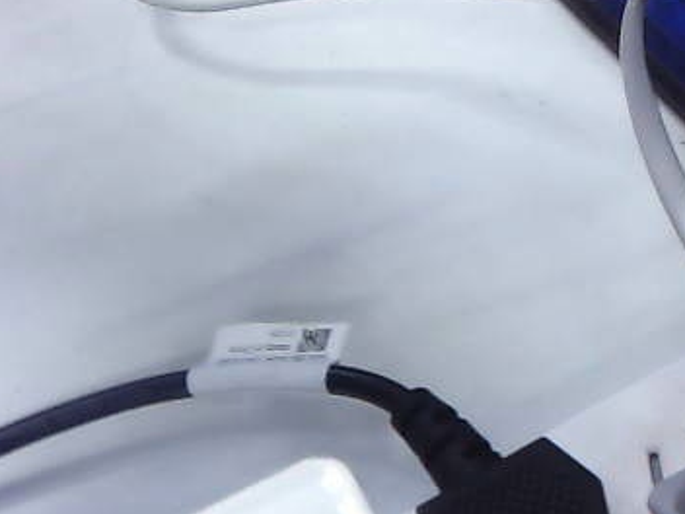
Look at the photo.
Input: Is the surface at x=288, y=285 less than 100 millimetres out from the lens?
Output: no
Input: what is distance of the surface at x=436, y=28 to the camera
Measure in millimetres. Answer in a sentence.
Output: The camera is separated from the surface at x=436, y=28 by 315 millimetres.
Input: how far away is the surface at x=325, y=497 from the camera in this shot
Measure in millimetres. Answer in a sentence.
Output: In this image, the depth of the surface at x=325, y=497 is roughly 109 millimetres.
Input: What's the depth to the surface at x=378, y=277, in millimetres? Answer in a sentence.
Output: From the viewpoint of this photo, the surface at x=378, y=277 is 252 millimetres away.
Input: Between the surface at x=600, y=256 and the surface at x=378, y=277, how far is it, in millimetres? Answer in a sentence.
Output: The vector from the surface at x=378, y=277 to the surface at x=600, y=256 has a length of 63 millimetres.
